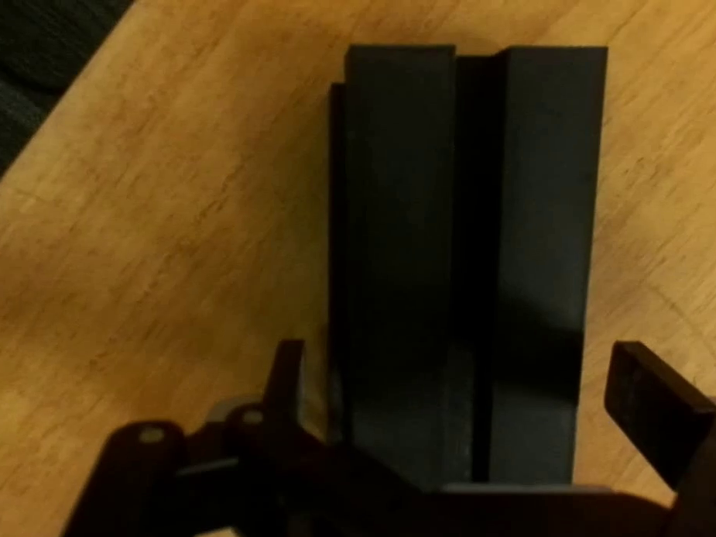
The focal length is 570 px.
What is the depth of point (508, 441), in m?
0.152
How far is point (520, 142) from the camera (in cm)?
13.4
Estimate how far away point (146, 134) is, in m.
0.160
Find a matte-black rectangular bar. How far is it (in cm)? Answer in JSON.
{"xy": [554, 80], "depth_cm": 13.2}
